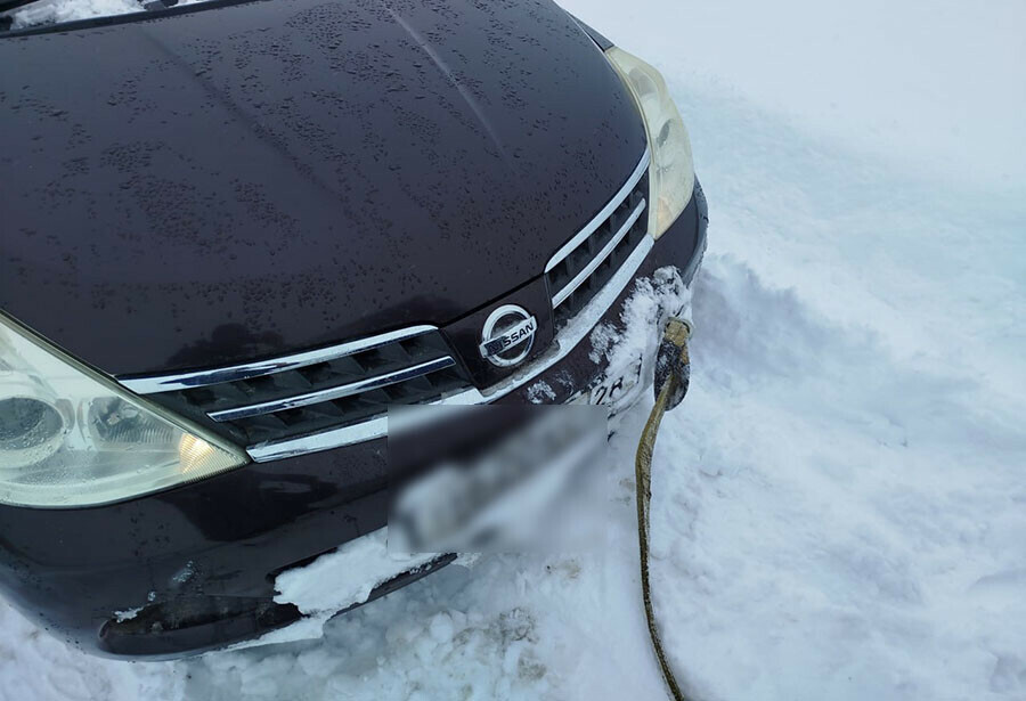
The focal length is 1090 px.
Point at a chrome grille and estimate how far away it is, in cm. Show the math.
Pixel: (312, 389)
Endpoints: (128, 385), (459, 368)
Apparent span = √((459 − 128)² + (385 − 368)²) = 331 px
Actual span ≈ 46.5 cm
Depth = focal length × actual span ÷ apparent span = 1090 × 46.5 ÷ 331 = 153.1 cm
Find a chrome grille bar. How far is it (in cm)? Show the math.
Pixel: (266, 365)
Endpoints: (117, 381), (437, 328)
Apparent span = √((437 − 117)² + (381 − 328)²) = 324 px
Actual span ≈ 44.0 cm
Depth = focal length × actual span ÷ apparent span = 1090 × 44.0 ÷ 324 = 148.0 cm
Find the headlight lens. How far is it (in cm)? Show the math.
Pixel: (660, 140)
Endpoints: (635, 56), (676, 218)
Apparent span = √((676 − 635)² + (218 − 56)²) = 167 px
Actual span ≈ 32.8 cm
Depth = focal length × actual span ÷ apparent span = 1090 × 32.8 ÷ 167 = 214.1 cm
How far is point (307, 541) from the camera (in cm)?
154.0
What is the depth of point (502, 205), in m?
1.696
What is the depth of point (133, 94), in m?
1.684
